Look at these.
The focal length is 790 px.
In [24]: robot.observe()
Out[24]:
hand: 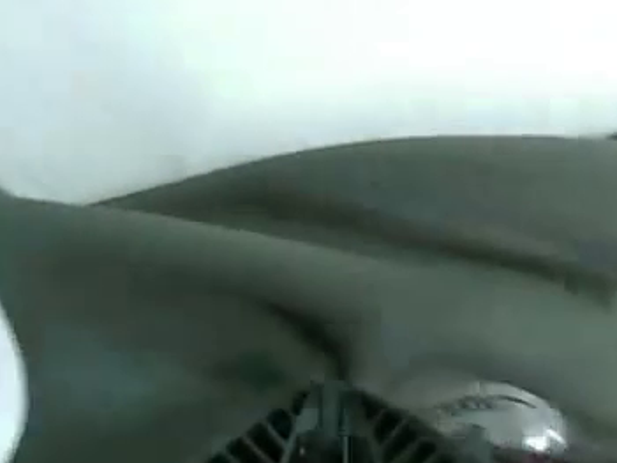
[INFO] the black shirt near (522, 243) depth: 144 millimetres
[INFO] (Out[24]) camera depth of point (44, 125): 154 millimetres
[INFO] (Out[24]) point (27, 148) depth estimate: 155 millimetres
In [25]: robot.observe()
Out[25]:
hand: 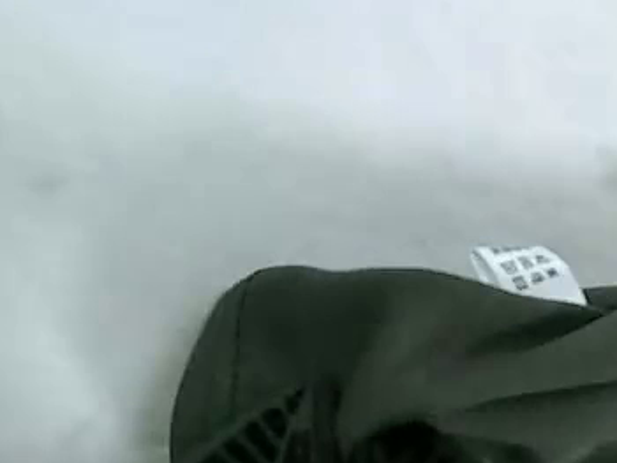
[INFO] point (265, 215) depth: 189 millimetres
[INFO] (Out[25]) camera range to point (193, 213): 191 millimetres
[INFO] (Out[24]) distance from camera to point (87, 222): 135 millimetres
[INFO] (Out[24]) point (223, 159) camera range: 154 millimetres
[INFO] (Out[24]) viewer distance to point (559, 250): 144 millimetres
